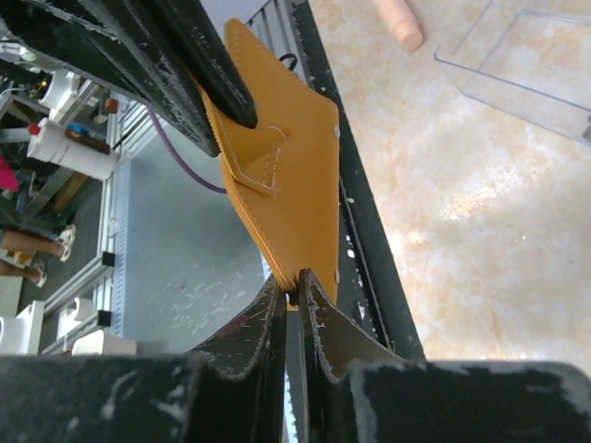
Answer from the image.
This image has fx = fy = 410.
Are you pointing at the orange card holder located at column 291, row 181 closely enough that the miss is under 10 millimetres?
No.
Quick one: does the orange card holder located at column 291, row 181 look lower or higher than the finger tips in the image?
Higher.
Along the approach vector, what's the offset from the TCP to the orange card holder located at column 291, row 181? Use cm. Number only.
2.0
